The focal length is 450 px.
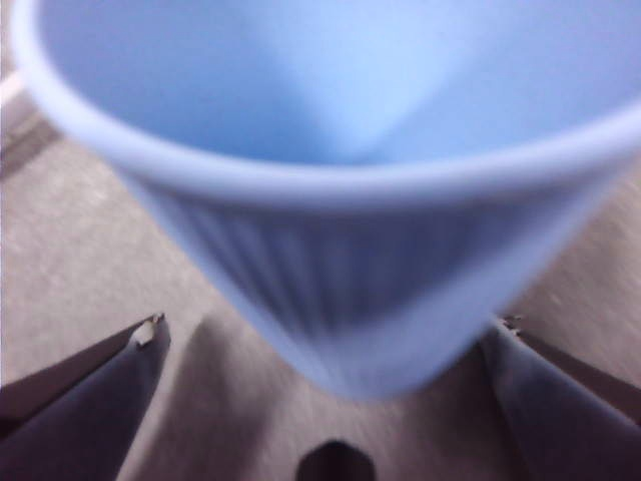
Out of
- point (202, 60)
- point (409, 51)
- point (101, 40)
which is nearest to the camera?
point (101, 40)

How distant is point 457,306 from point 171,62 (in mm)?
68

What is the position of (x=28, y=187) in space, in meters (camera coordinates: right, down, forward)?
(-0.122, -0.021, 0.185)

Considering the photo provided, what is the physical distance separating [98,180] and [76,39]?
136 millimetres

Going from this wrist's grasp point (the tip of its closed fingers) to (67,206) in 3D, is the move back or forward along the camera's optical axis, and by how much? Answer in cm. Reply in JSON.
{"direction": "forward", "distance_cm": 4.4}

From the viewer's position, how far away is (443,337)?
94mm

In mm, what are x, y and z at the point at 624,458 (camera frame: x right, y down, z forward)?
(47, 35, 71)

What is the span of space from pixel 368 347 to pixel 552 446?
42mm

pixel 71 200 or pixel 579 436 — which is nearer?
pixel 579 436

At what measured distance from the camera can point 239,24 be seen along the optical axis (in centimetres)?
9.8

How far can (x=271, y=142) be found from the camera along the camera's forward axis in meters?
0.124

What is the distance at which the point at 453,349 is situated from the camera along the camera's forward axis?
116 mm

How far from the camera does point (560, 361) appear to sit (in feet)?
0.329

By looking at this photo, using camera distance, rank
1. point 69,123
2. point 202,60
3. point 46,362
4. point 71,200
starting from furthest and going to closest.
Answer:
point 71,200 → point 46,362 → point 202,60 → point 69,123

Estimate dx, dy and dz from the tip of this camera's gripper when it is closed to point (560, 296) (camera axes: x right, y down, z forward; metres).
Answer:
(0.073, -0.008, 0.008)

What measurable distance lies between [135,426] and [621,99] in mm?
115

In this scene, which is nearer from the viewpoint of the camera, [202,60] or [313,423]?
[202,60]

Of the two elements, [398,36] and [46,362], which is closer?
[398,36]

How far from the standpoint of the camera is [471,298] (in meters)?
0.078

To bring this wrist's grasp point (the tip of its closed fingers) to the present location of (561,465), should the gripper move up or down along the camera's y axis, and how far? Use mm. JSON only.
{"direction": "down", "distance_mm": 17}

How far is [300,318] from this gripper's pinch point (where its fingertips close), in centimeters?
6.4

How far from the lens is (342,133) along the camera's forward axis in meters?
0.132

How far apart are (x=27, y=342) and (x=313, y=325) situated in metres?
0.121

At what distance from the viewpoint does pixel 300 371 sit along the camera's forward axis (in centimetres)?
12.6

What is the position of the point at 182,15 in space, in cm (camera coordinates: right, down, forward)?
(-2.7, -4.2, 8.5)

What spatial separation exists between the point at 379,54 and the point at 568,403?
0.090m

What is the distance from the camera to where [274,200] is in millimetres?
43
